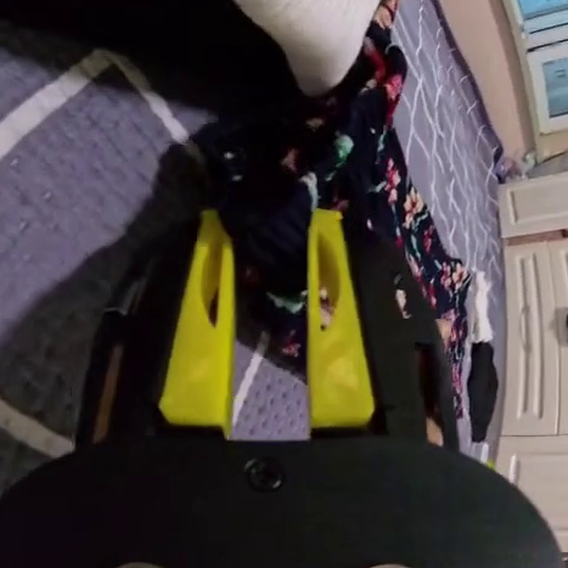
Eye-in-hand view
Query: Quick one: depth of point x=522, y=90? No need to be exact.
Result: Depth: 1.4 m.
Query: In three-dimensional space, how far apart are point x=532, y=138 and point x=511, y=257? No need to be exact.
Result: That's roughly 0.8 m.
Query: Which has the larger distance to the camera, point x=512, y=270 or point x=457, y=13?
Result: I'd go with point x=512, y=270.
Query: Based on this photo, what's the distance between point x=522, y=90 and point x=512, y=270? No need to be exact.
Result: About 1.0 m.
Query: Can you tell how far point x=511, y=257 is from the camera? No need to be exact.
Result: Approximately 1.6 m.
Query: Distance from camera: which is greater, point x=538, y=318 or point x=532, y=138?
Result: Point x=532, y=138 is the farther one.
Query: Tell me the distance between the camera and point x=564, y=276. No need to be exact.
Result: It's roughly 1.4 m from the lens.
